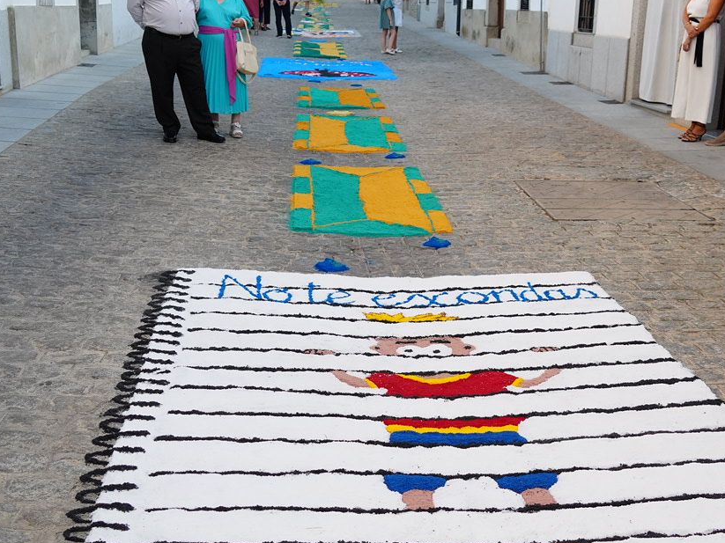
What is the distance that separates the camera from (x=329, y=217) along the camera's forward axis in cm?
649

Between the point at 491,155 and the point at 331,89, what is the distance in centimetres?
506

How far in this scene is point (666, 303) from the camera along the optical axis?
490cm

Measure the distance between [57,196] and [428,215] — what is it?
256cm

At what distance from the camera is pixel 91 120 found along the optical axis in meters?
10.1

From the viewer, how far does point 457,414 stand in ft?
11.8

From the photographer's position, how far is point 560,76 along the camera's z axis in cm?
1582

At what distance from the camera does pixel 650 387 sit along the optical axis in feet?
12.5

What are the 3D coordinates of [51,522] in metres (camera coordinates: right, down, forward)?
(-0.90, 0.73, 2.86)

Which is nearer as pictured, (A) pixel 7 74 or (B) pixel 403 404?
(B) pixel 403 404

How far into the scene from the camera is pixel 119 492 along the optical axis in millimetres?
3007

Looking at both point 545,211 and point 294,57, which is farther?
point 294,57

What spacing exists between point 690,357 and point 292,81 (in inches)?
430

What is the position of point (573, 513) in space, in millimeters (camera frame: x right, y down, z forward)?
(642, 735, 2920)

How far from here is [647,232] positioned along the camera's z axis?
247 inches

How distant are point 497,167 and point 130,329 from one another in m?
4.66

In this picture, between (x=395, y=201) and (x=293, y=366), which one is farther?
(x=395, y=201)

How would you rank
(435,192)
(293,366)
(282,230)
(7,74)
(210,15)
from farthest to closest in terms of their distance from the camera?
(7,74), (210,15), (435,192), (282,230), (293,366)

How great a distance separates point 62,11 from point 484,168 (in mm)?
8436

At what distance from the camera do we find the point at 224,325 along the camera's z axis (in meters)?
4.43

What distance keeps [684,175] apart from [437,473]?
18.6 ft

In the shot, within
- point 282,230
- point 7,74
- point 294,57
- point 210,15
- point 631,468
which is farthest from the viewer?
point 294,57

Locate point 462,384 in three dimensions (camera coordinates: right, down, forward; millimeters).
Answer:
(398, 449, 3850)
